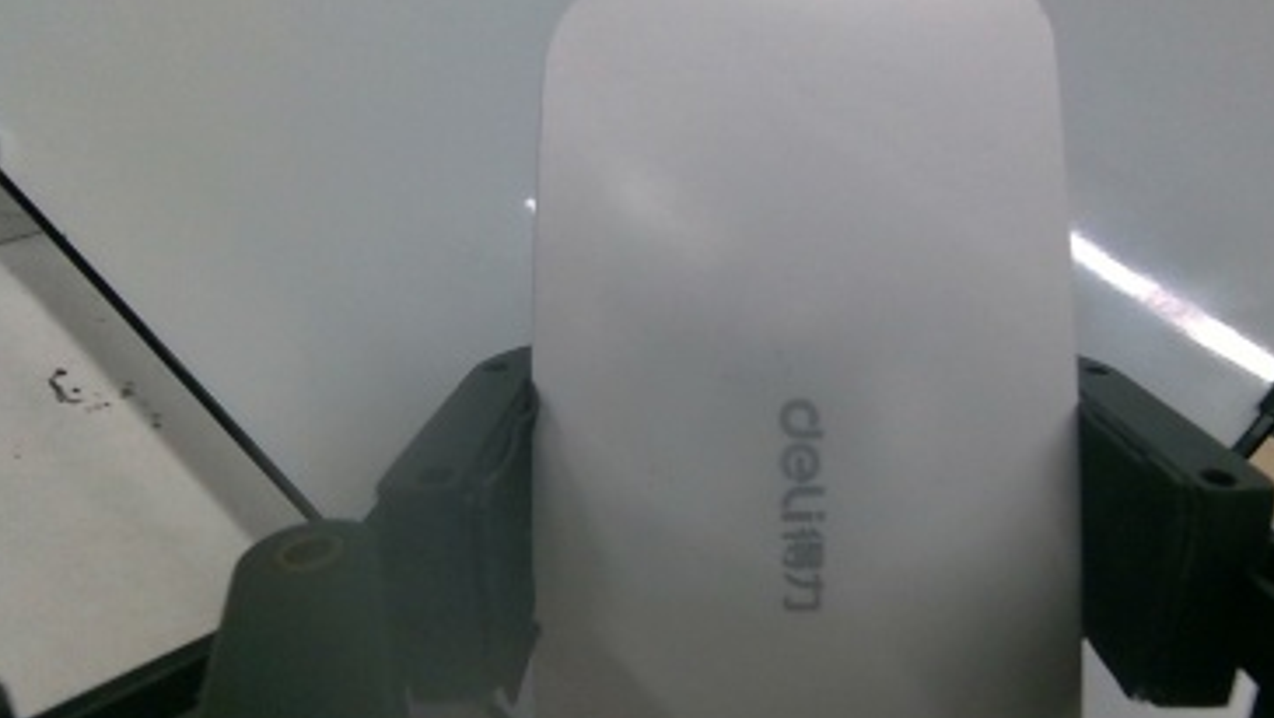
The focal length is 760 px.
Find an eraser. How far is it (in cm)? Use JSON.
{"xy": [810, 366], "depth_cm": 8.2}
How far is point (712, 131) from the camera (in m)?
0.085
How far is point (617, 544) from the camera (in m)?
0.083
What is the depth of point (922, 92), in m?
0.084
